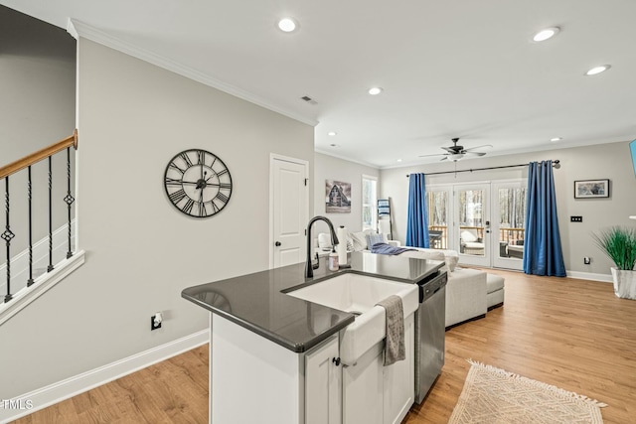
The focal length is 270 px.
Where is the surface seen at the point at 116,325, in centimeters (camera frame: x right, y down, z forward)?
(-161, 91, 216)

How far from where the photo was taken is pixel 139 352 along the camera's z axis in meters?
2.29

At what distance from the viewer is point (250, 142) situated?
312 centimetres

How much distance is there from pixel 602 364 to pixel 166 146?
14.2 feet

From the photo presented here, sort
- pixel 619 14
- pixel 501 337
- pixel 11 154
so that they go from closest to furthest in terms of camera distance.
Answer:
1. pixel 619 14
2. pixel 11 154
3. pixel 501 337

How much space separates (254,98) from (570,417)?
3802mm

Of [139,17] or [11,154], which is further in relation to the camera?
[11,154]

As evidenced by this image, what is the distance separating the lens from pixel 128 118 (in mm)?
2223

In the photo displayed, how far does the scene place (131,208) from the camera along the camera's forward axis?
224 cm

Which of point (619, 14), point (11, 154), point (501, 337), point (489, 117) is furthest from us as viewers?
point (489, 117)

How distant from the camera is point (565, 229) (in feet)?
17.7

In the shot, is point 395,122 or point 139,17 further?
point 395,122

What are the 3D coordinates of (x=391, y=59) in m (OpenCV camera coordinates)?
(0.65, -1.35, 2.38)

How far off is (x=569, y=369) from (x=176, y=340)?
3464 millimetres

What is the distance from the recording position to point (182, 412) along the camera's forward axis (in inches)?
70.9

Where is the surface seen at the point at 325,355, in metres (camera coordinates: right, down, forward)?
(0.03, 0.54, 1.02)

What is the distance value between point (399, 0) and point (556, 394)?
116 inches

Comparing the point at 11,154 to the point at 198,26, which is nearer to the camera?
the point at 198,26

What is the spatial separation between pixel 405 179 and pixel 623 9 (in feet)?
18.8

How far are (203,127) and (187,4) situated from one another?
1101mm

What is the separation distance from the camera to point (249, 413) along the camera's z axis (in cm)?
116

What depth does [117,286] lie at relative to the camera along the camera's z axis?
2166 mm

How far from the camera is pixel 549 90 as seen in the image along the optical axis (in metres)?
3.00
